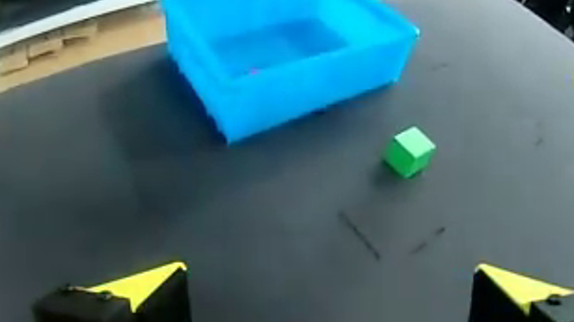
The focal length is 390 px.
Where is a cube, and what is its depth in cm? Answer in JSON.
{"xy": [409, 149], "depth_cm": 33.3}
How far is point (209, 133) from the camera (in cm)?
34.3
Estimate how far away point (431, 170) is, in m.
0.36
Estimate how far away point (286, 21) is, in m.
0.49
